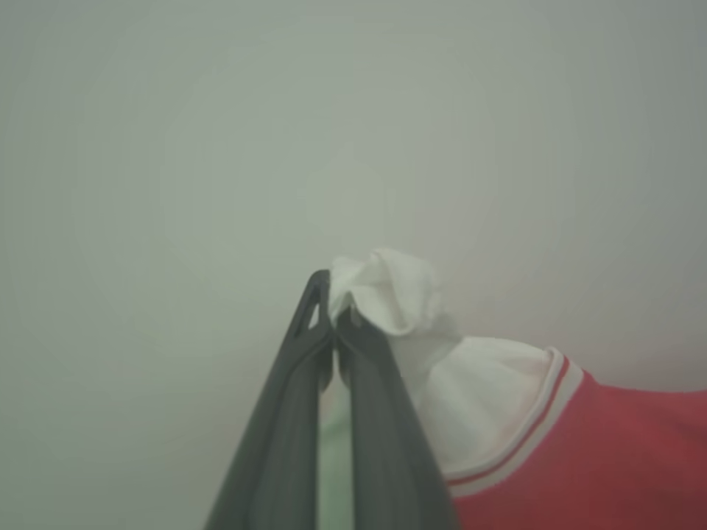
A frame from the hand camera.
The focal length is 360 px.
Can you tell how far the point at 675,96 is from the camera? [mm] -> 232 millimeters.
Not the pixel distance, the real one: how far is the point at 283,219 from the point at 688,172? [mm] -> 285 millimeters.
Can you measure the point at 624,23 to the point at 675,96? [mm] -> 61 millimeters.
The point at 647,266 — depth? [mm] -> 239 millimeters.
